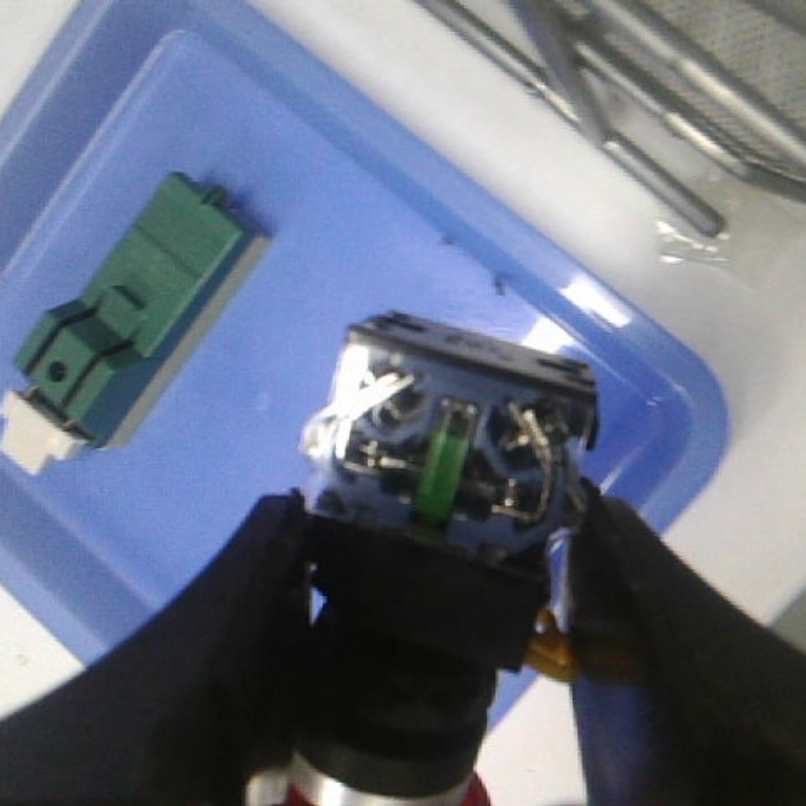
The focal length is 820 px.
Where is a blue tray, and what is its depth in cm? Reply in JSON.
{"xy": [157, 88], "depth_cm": 37.8}
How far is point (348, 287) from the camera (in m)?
0.359
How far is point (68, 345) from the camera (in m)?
0.339
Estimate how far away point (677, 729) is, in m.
0.073
